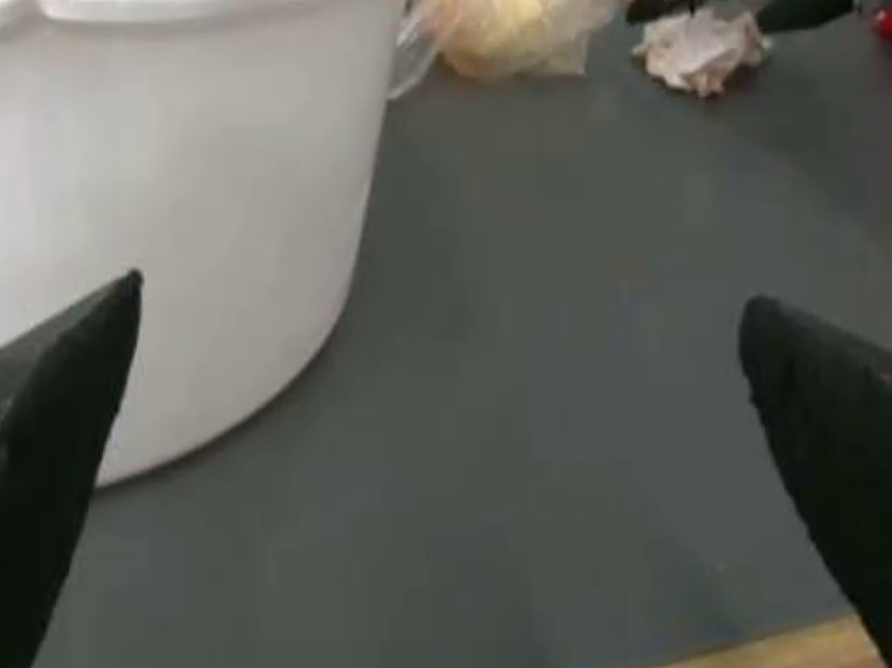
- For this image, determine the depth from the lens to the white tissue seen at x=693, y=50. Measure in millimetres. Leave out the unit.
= 423
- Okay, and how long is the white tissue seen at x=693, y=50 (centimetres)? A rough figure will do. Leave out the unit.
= 6
